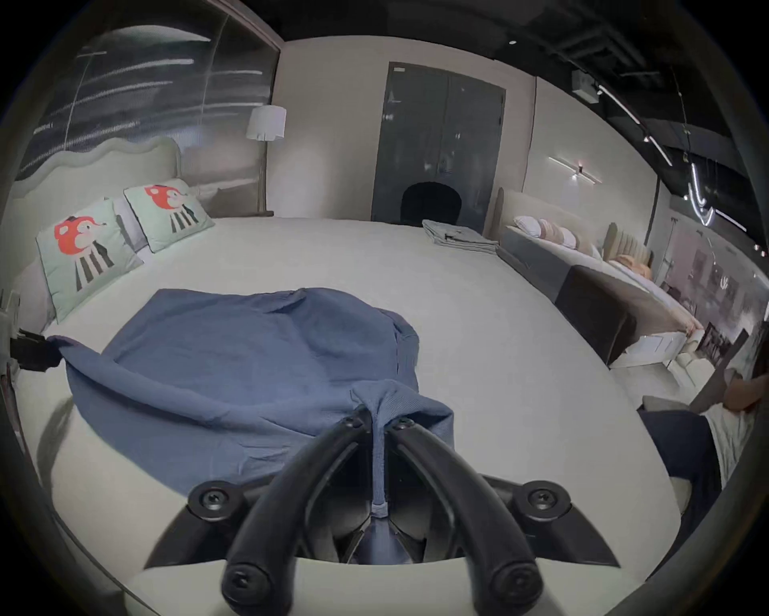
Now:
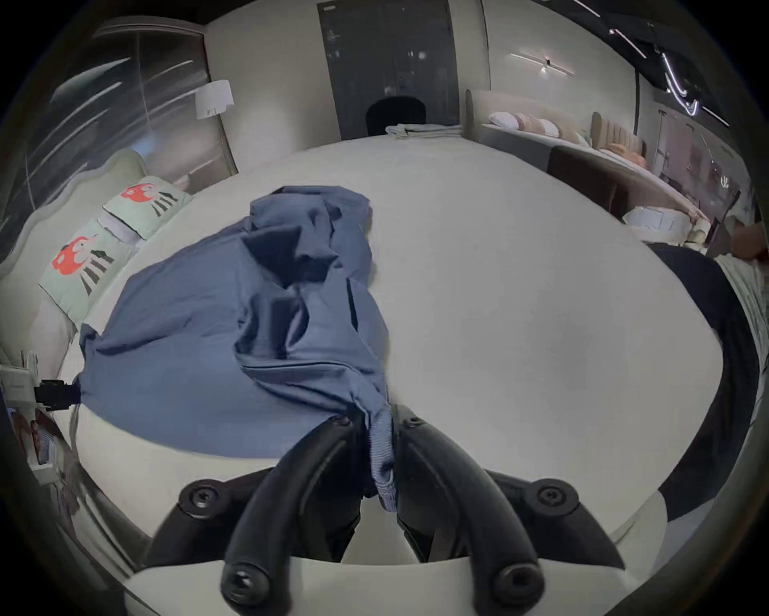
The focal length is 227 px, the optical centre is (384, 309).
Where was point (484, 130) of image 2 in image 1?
[508, 233]
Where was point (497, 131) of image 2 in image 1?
[520, 236]
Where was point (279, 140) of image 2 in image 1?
[313, 187]
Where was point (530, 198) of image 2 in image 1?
[567, 394]
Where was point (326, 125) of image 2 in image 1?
[361, 186]
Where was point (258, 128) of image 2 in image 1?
[298, 168]
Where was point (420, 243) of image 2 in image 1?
hidden
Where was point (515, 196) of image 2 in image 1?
[556, 391]
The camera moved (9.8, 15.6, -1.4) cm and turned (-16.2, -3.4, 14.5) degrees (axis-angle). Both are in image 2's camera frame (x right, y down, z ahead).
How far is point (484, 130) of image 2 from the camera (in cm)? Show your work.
In image 1: (508, 233)
Lens distortion: too large to triangulate
Depth by eye ≈ 184.1 cm
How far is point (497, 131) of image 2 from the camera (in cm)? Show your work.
In image 1: (520, 236)
Lens distortion: too large to triangulate
Depth by eye ≈ 163.1 cm
